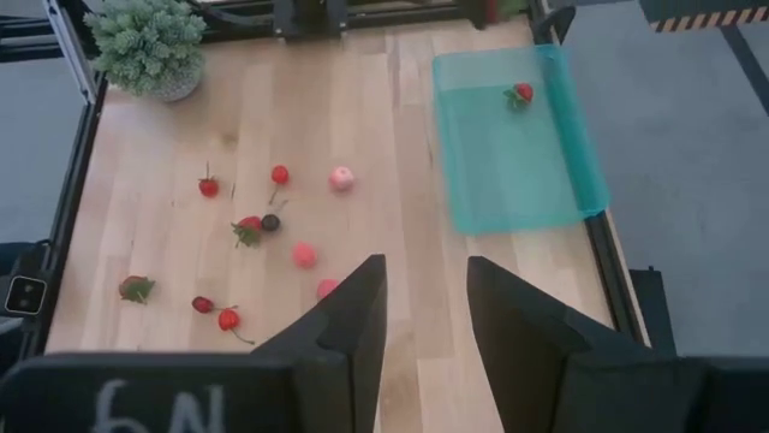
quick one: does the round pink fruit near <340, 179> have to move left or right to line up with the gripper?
right

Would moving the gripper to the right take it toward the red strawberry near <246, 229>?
Nope.

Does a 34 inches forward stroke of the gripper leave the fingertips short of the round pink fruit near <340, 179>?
Nope.

